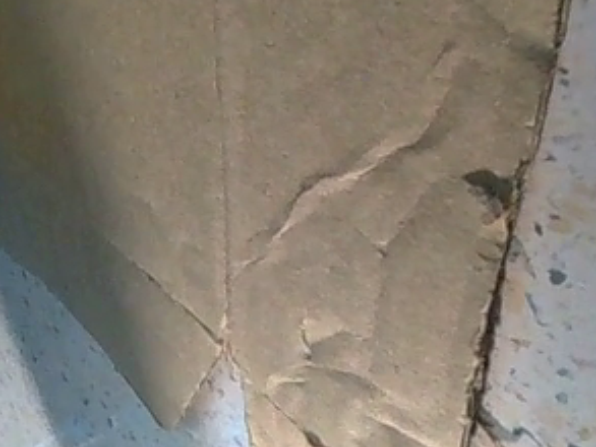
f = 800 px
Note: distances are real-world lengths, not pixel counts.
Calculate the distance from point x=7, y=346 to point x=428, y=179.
26.1 centimeters.
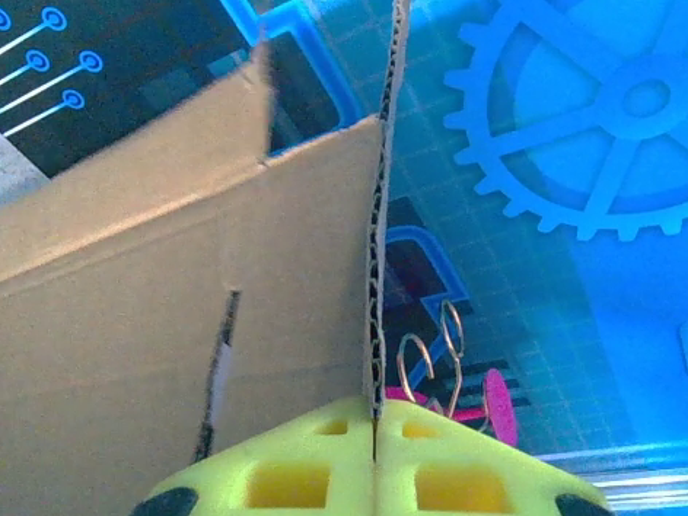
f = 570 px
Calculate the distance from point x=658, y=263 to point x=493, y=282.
15.0 centimeters.
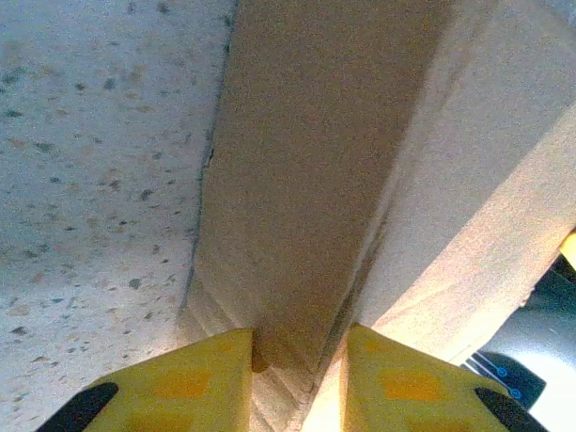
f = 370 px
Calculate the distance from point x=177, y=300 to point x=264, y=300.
4.4 centimeters.
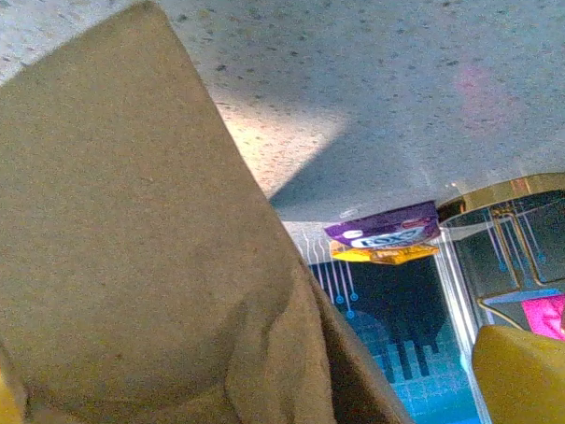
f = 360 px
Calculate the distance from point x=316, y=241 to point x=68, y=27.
46.9 centimeters.
